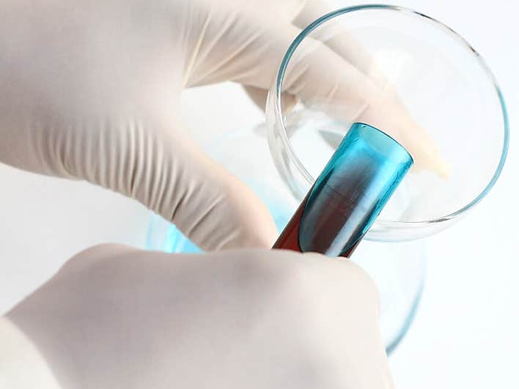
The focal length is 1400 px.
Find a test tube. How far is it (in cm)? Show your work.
Position in the image: (347, 193)
Endpoints: (300, 253), (391, 136)
Size in the image = √((391 - 300)² + (253 - 136)²) = 148 px
Real size ≈ 4.5 cm
Distance = focal length × real size / size in the image = 1400 × 4.5 / 148 = 42.6 cm
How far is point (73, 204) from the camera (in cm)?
52.2
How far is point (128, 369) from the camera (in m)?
0.412
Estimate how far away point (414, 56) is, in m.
0.486
